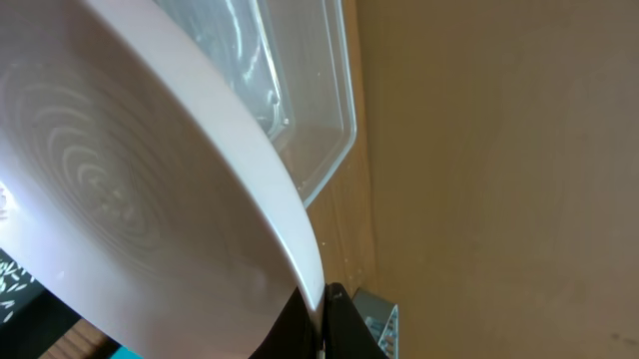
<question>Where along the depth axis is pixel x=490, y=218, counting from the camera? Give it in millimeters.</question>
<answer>Roughly 660 mm.</answer>
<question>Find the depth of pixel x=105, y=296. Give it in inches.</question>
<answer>Roughly 6.2 in.</answer>
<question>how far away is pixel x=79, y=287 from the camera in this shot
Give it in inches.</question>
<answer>Roughly 6.1 in.</answer>
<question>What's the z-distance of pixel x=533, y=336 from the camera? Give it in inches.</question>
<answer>Roughly 30.8 in.</answer>
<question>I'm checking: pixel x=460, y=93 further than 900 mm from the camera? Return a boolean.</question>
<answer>False</answer>
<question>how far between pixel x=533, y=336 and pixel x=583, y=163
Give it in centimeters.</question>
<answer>Roughly 50.0 cm.</answer>
